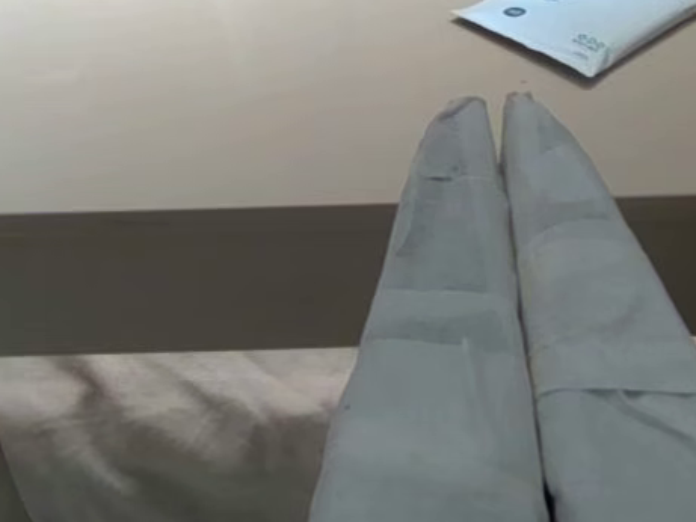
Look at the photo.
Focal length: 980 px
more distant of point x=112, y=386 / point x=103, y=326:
Point x=112, y=386
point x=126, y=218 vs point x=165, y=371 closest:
Point x=126, y=218
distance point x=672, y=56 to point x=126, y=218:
292 millimetres
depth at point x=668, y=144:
451 millimetres
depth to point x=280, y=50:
534 millimetres
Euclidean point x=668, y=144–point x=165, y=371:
464 millimetres
